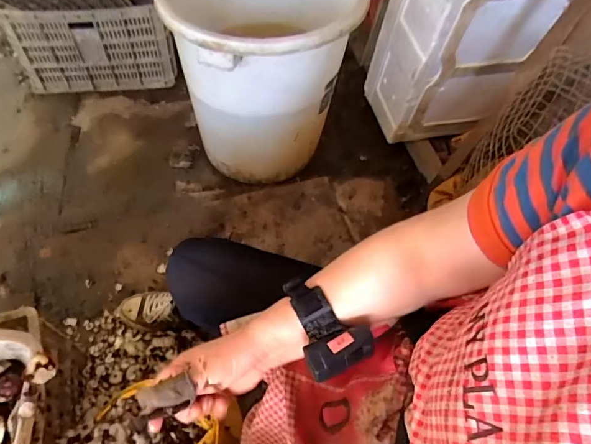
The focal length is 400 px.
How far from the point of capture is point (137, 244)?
105.1 centimetres

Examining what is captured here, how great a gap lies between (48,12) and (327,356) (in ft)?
4.267

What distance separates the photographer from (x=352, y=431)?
1.385 feet

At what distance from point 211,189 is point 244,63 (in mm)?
476

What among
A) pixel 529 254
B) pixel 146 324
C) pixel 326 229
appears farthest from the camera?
pixel 326 229

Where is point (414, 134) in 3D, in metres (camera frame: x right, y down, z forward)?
(0.337, -0.254, 1.227)

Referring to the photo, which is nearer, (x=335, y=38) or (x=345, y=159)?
(x=335, y=38)

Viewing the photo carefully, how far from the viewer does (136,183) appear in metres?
1.145

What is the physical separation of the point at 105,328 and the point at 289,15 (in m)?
0.971

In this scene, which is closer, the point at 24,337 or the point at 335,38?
the point at 24,337

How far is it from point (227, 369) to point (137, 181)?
0.897 metres

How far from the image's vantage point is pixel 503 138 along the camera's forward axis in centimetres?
75.6

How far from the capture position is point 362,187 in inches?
48.11

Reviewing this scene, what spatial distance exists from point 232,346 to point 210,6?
38.88 inches

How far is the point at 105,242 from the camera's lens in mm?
1047

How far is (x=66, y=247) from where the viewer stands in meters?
1.026

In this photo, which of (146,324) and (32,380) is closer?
(32,380)

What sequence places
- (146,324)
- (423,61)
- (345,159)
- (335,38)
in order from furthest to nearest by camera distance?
(345,159) → (423,61) → (146,324) → (335,38)

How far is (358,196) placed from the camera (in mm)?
1207

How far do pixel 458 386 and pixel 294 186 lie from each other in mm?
958

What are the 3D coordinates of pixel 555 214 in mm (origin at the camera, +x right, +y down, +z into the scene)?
(159, -4, 271)

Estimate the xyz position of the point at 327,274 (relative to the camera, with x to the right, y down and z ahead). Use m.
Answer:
(0.031, 0.056, 0.431)

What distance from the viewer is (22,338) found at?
19.42 inches
